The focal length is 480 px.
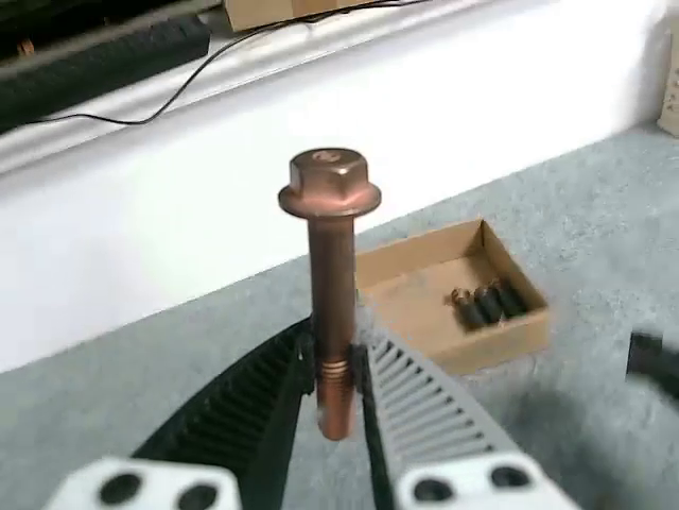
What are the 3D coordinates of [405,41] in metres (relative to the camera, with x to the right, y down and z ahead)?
(0.069, -0.222, 0.506)

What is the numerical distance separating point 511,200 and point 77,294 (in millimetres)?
519

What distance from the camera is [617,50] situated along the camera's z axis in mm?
595

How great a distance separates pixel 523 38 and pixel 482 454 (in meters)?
0.573

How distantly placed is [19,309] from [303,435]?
13.62 inches

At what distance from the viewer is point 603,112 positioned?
2.111 ft

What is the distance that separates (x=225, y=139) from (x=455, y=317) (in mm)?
297

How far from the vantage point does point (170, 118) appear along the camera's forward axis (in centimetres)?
46.8

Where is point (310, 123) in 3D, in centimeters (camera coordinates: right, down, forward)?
(-3.2, -14.0, 52.1)

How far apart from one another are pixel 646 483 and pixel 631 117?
1.687ft

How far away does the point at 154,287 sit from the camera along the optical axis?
0.563m

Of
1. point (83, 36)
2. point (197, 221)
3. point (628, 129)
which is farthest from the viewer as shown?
point (628, 129)

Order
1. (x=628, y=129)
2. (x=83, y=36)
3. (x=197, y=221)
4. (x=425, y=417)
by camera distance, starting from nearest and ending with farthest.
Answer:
(x=425, y=417)
(x=83, y=36)
(x=197, y=221)
(x=628, y=129)

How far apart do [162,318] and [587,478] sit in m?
0.458

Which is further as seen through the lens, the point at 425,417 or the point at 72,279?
the point at 72,279

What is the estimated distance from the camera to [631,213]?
534 millimetres

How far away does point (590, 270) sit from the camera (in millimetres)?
486

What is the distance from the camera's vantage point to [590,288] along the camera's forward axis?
18.48 inches

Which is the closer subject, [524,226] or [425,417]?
[425,417]

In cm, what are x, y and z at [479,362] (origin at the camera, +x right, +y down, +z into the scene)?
(12.4, 9.8, 42.9)

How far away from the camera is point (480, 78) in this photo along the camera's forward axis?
55.8 cm

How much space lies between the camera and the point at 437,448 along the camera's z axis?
84 millimetres

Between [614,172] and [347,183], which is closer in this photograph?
[347,183]
